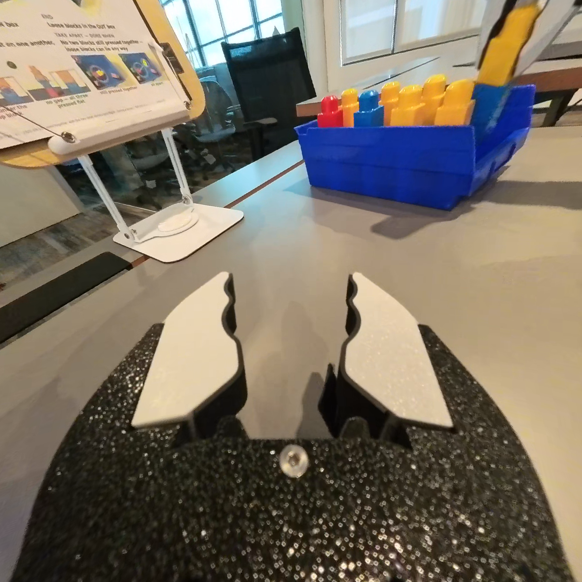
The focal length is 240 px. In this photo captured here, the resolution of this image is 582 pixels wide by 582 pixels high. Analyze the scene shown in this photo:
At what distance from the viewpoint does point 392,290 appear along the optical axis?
24.5cm

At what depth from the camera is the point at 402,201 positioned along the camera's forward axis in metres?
0.373

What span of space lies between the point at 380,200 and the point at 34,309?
1.729 ft

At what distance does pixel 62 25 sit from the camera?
0.286 meters

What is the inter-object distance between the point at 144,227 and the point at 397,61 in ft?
13.824

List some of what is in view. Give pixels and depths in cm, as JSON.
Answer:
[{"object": "black chair", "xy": [267, 81], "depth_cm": 128.0}, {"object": "instruction board", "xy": [94, 69], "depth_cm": 30.9}, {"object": "blue bin", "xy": [390, 157], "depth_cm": 34.1}, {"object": "yellow block", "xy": [507, 41], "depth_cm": 25.5}, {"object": "white stand", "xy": [179, 226], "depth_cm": 43.4}]

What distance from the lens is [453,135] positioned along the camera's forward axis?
0.273 m

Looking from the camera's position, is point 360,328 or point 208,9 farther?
point 208,9

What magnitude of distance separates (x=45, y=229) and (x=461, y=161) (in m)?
3.992

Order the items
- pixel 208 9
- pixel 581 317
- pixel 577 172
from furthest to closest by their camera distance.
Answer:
1. pixel 208 9
2. pixel 577 172
3. pixel 581 317

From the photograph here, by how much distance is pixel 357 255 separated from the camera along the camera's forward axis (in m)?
0.296

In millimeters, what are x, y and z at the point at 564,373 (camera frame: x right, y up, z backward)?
(182, -55, -162)

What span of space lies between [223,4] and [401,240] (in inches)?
221.54

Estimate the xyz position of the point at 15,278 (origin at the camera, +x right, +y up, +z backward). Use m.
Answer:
(-2.231, 0.102, -1.976)

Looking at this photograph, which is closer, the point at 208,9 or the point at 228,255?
the point at 228,255

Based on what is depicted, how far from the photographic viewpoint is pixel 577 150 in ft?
1.313

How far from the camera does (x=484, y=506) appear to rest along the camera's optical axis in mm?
47

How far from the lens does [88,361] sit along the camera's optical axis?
0.806ft
